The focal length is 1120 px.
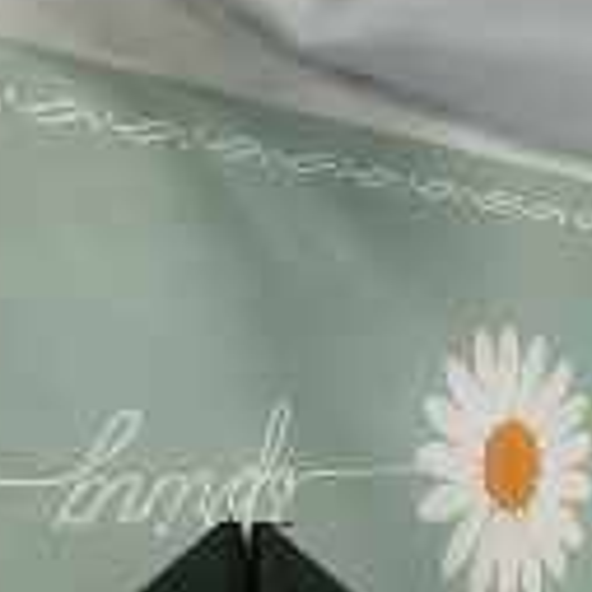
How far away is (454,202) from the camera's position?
1.549ft

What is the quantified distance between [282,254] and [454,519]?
5.40 inches

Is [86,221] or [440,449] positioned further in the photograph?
[440,449]

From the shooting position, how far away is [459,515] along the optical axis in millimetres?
458

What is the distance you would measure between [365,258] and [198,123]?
0.291 ft

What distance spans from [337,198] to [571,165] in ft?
0.50

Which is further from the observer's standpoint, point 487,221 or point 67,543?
point 487,221

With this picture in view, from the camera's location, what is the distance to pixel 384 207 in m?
0.44

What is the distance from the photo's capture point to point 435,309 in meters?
0.46

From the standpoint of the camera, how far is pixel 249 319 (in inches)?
15.49

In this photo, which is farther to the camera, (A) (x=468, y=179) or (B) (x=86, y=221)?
(A) (x=468, y=179)

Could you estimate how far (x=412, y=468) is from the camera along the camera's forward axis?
1.450 ft

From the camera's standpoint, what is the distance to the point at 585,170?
537 millimetres

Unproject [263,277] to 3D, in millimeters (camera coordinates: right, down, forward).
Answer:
(-12, -7, 400)

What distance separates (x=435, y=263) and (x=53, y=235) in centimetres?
17.6

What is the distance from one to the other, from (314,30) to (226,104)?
5.5 centimetres

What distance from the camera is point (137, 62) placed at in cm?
37.2

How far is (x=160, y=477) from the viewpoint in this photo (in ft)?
1.19

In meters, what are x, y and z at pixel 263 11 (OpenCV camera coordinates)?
(-0.012, -0.101, 0.410)

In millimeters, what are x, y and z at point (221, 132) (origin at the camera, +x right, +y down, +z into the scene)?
(-26, -56, 393)

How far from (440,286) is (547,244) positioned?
77 millimetres
